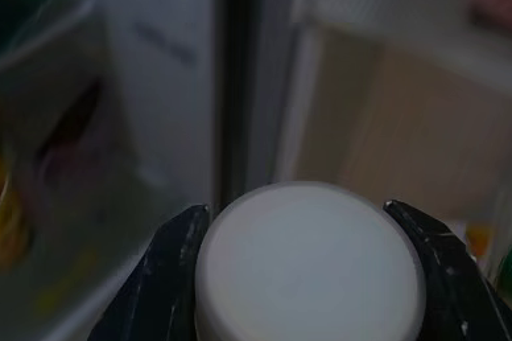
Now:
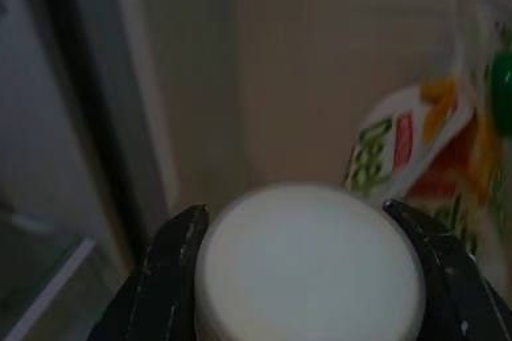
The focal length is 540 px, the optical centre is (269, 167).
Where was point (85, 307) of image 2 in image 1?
hidden
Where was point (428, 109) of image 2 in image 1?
hidden
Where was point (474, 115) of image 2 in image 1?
hidden
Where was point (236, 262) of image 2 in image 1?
moved
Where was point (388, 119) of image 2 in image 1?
hidden
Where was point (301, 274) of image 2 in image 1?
moved
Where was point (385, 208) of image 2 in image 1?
on the gripper
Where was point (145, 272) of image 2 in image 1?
on the gripper
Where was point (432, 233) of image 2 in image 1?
on the gripper
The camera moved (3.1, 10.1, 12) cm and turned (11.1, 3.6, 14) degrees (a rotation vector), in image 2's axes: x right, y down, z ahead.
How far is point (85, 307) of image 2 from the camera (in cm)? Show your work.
Match in image 1: hidden, so can't triangulate
Depth by eye ≈ 43.0 cm
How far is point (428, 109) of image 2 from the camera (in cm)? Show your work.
Match in image 1: hidden, so can't triangulate
Depth by eye ≈ 18.4 cm
